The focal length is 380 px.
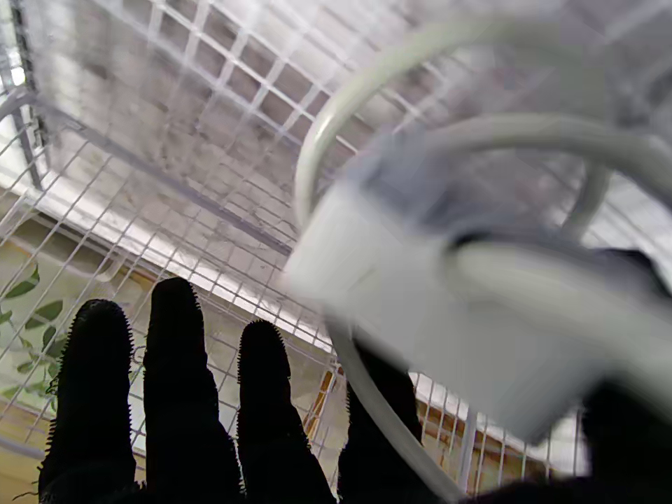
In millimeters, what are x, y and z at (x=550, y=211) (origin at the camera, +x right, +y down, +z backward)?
(84, -16, -166)

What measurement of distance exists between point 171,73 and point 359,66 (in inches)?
3.40

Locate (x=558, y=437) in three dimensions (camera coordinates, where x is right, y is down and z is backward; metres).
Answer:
(0.251, 0.212, -0.472)

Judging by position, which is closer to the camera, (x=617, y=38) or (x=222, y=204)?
(x=617, y=38)

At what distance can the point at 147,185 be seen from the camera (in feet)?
0.892

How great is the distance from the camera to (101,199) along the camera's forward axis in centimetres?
32.7

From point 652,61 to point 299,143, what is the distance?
0.118m

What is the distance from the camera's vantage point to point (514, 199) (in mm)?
165

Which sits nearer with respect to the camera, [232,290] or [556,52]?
[556,52]

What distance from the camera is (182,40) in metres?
0.142

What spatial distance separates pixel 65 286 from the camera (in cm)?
55.2

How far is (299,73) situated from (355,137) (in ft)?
0.114

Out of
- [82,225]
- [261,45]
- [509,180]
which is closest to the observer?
[261,45]

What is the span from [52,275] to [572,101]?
2.196ft

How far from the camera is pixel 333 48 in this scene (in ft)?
0.431

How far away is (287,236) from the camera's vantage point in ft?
0.860

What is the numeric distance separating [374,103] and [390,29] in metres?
0.027

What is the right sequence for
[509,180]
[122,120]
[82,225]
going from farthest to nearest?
1. [82,225]
2. [122,120]
3. [509,180]

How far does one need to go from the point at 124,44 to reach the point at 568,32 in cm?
16.2

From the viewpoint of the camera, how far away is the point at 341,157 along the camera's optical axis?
17.6cm

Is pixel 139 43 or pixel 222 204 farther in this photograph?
pixel 222 204

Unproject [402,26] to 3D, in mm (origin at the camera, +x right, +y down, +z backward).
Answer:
(20, -68, -119)

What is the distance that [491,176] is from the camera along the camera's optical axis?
0.157 metres
